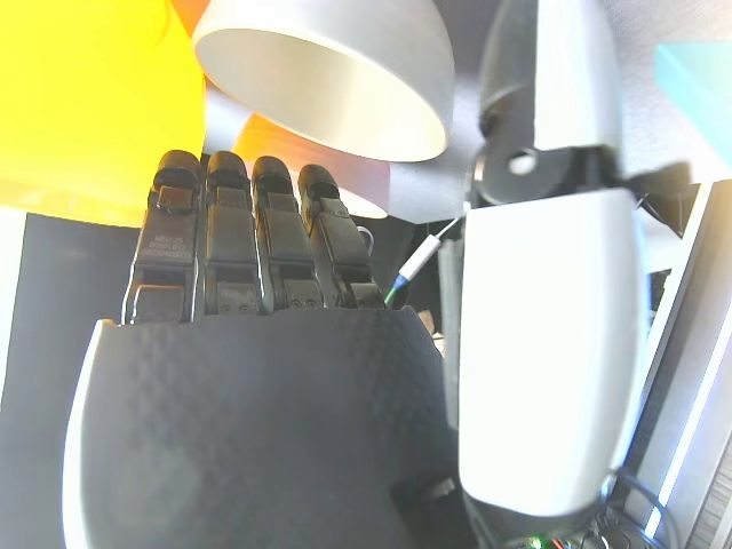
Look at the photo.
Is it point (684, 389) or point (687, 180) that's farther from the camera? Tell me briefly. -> Point (684, 389) is deeper.
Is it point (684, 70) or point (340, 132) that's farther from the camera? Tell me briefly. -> Point (340, 132) is deeper.
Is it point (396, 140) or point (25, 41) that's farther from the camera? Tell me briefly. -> Point (396, 140) is deeper.
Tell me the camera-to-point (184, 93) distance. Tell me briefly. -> I'd say 19.9 cm.
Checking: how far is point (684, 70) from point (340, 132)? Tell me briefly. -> Close to 16.7 cm.
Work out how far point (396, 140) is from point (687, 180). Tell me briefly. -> Just about 22.0 cm.
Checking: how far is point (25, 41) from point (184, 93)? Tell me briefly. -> Close to 8.4 cm.
